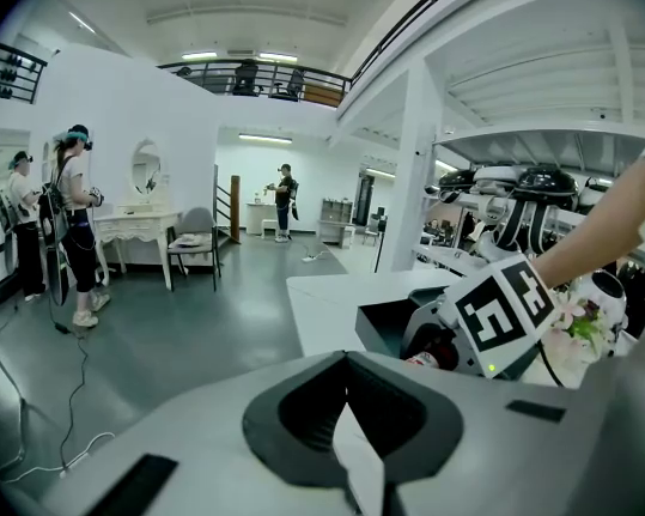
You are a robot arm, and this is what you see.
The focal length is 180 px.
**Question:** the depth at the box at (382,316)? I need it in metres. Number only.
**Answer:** 0.34

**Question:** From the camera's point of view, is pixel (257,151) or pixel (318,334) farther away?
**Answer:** pixel (257,151)

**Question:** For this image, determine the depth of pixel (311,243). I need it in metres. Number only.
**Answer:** 4.07

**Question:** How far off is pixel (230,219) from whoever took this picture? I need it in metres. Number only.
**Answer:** 3.34

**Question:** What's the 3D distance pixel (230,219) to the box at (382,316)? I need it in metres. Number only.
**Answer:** 3.66

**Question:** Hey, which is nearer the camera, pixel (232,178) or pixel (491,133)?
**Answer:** pixel (491,133)

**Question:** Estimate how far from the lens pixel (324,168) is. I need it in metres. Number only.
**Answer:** 4.42

